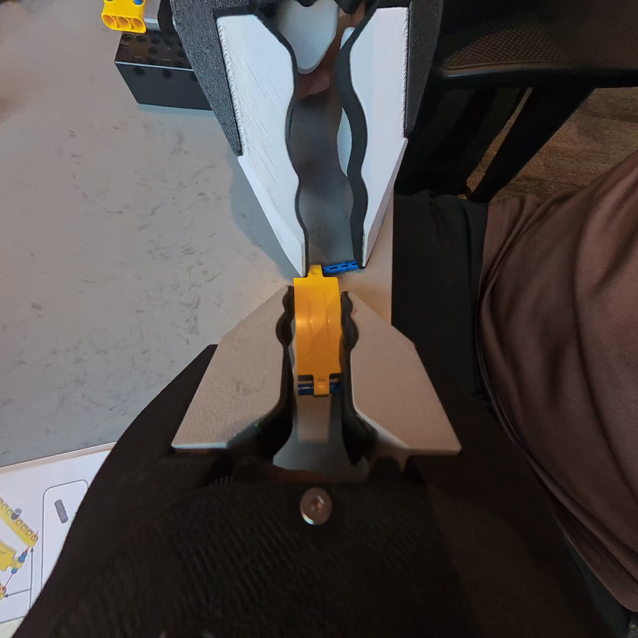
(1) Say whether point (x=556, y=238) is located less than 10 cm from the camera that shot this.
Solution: nope
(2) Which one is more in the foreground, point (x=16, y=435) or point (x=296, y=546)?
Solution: point (x=296, y=546)
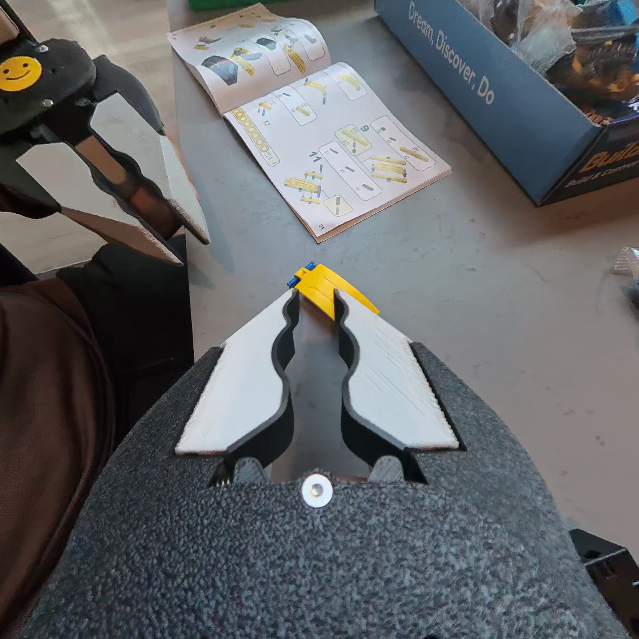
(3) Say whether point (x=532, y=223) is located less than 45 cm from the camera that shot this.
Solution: yep
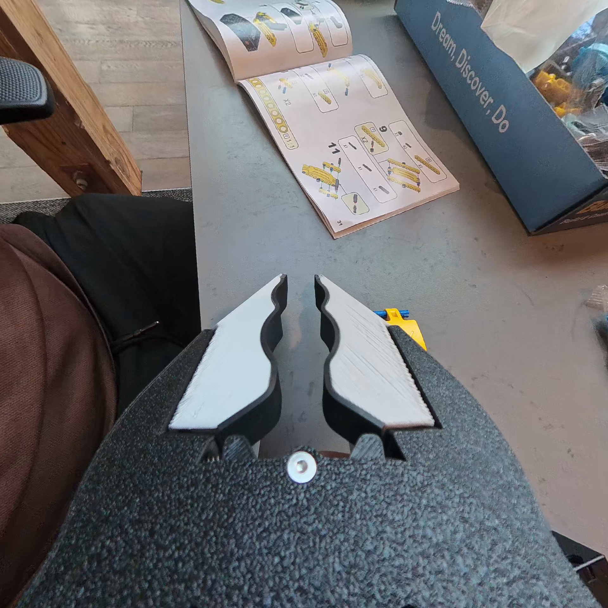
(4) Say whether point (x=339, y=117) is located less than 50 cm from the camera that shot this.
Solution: yep
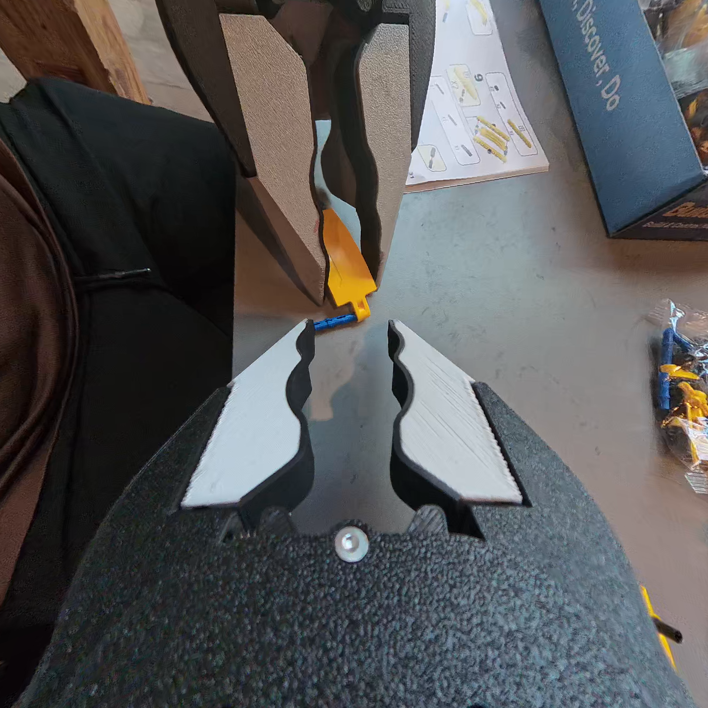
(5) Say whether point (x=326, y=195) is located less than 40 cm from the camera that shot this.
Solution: yep
